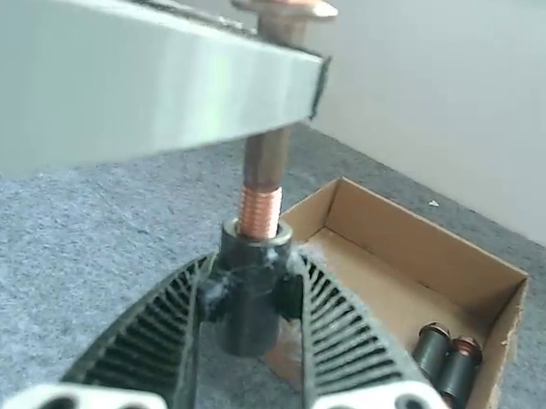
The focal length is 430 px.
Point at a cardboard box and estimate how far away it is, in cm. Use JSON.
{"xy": [417, 275], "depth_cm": 34.2}
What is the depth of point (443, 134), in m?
0.46
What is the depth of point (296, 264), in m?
0.11
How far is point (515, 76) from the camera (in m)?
0.41
